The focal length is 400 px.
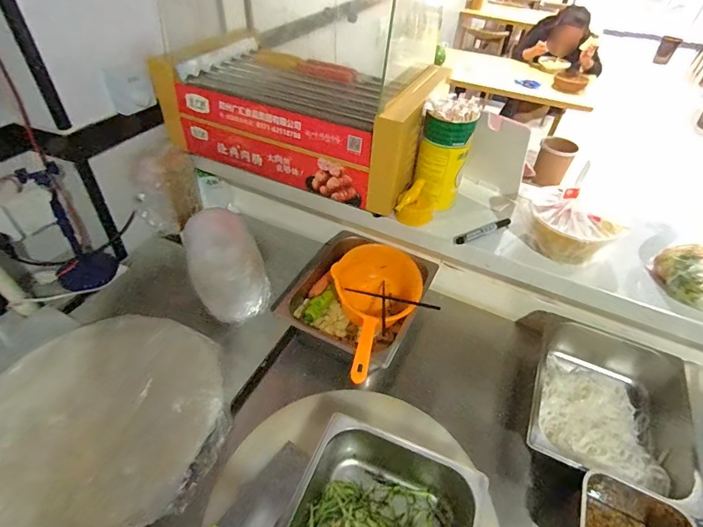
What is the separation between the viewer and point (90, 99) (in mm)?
827

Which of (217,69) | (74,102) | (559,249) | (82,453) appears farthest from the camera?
(217,69)

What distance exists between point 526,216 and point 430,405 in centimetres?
45.8

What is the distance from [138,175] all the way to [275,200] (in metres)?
0.34

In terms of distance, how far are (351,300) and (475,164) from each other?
1.420 feet

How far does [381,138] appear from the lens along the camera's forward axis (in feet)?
2.34

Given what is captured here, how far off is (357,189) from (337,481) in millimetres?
536

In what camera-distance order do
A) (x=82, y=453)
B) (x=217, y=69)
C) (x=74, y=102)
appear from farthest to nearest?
(x=217, y=69) → (x=74, y=102) → (x=82, y=453)

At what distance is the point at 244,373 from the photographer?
813mm

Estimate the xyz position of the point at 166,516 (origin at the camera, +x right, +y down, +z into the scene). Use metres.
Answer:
(-0.286, 0.390, 0.619)

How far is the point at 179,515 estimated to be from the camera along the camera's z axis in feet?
2.06

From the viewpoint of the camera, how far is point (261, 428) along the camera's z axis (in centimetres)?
74.6

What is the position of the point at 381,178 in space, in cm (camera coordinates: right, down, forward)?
(5.7, -16.3, 76.5)

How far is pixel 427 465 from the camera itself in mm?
715

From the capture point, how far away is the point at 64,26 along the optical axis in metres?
0.76

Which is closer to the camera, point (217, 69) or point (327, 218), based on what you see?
point (217, 69)

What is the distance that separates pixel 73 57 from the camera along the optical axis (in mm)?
777

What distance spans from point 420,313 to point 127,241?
2.473 feet

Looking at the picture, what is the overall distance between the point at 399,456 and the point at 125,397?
1.604ft

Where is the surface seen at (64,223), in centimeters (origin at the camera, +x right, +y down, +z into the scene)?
(-67.7, -9.4, 94.5)

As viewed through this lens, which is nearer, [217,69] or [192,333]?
[192,333]

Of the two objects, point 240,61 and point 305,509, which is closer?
point 305,509

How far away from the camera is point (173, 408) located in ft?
2.23
